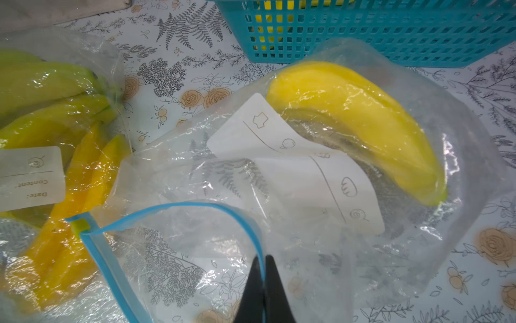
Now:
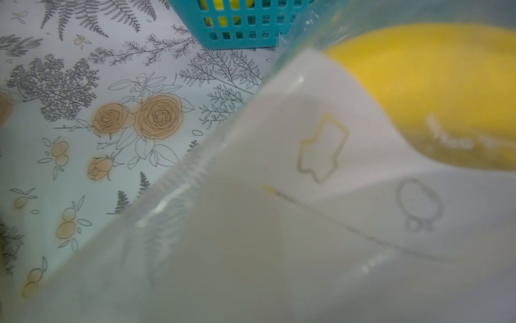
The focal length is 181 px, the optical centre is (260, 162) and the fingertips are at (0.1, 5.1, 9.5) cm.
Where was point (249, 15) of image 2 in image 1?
[279, 45]
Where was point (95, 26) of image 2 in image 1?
[186, 42]
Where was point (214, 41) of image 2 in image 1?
[257, 58]
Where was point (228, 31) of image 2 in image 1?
[266, 53]
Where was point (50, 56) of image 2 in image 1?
[160, 59]
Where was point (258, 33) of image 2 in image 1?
[284, 55]
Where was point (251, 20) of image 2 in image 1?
[280, 47]
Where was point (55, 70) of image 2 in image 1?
[162, 67]
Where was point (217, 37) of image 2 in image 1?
[259, 56]
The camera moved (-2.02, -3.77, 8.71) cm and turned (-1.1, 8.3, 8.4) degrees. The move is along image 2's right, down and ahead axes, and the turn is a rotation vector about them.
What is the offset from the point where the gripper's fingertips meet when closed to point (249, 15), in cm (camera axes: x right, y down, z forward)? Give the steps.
Same point in image 1: (279, 45)
Lens distortion: small, but non-square pixels can throw off triangulation
Depth ~ 14.0 cm
Right of the camera ~ -0.9 cm
Down from the camera ~ -10.7 cm
Offset = (right, down, depth) - fingertips = (-0.9, -10.7, 14.0) - (0.1, 5.1, 9.5) = (-1.0, -15.8, 4.5) cm
Is that point where the fingertips would close? no
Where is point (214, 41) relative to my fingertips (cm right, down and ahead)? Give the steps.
Same point in image 1: (257, 58)
Lens distortion: small, but non-square pixels can throw off triangulation
Depth ~ 16.1 cm
Right of the camera ~ -4.1 cm
Down from the camera ~ -10.1 cm
Offset = (right, down, depth) - fingertips = (-4.1, -10.1, 16.1) - (0.1, 5.1, 9.5) = (-4.2, -15.2, 6.6) cm
Is that point where the fingertips would close? no
